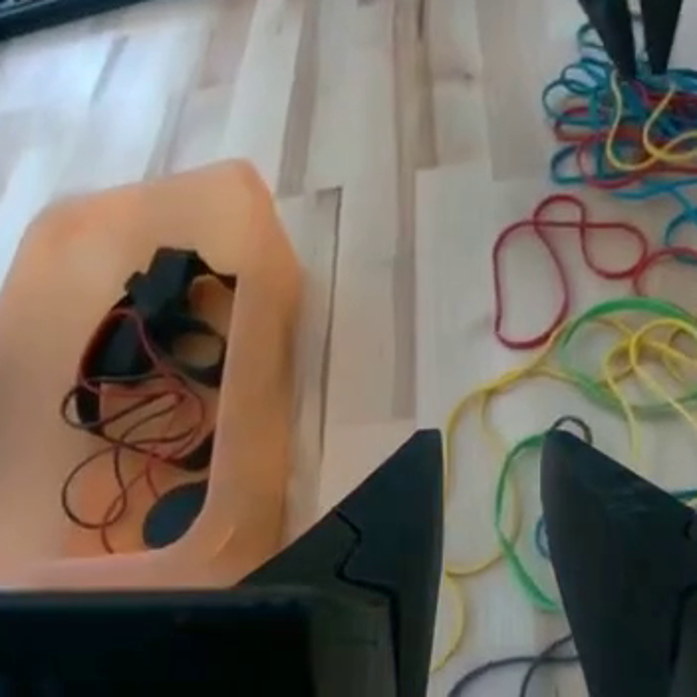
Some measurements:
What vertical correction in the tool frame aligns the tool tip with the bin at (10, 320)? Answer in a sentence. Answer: The up/down offset of the bin at (10, 320) from the tool axis, in the end effector's frame, is 3.4 centimetres down.
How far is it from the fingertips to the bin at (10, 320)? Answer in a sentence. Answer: The bin is located 27.8 centimetres from the end effector's fingertips.
